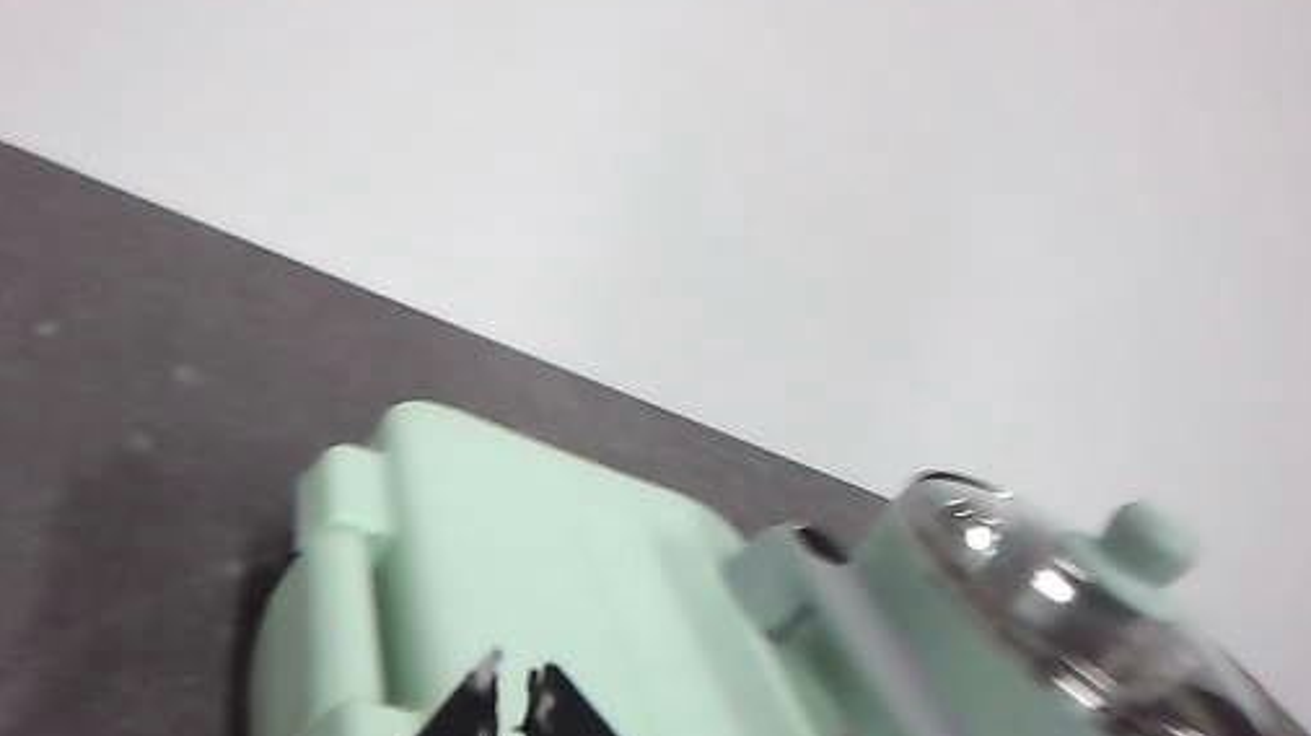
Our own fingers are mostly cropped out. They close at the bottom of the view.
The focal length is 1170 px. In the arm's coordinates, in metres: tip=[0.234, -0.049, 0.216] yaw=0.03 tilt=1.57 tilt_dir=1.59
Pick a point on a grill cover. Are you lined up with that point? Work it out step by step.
Grill cover: pixel (545, 579)
Spot straight below the gripper: below the picture
Offset right in the picture ≈ 0.058 m
Offset up in the picture ≈ 0.230 m
Picture right, in the arm's axes = (cos(yaw), sin(yaw)) = (cos(0.03), sin(0.03)) = (1.000, 0.030)
Picture up, in the arm's axes = (-sin(yaw), cos(yaw)) = (-0.030, 1.000)
Move = offset right × picture right + offset up × picture up = 0.058 × (1.000, 0.030) + 0.230 × (-0.030, 1.000) = (0.051, 0.232) m
New position = tip + move = (0.234, -0.049) + (0.051, 0.232) = (0.285, 0.183) m
Distance to move = √(0.051² + 0.232²) = 0.238 m
Lined up (within 0.02 m)? 0.238 ≥ 0.02, so no
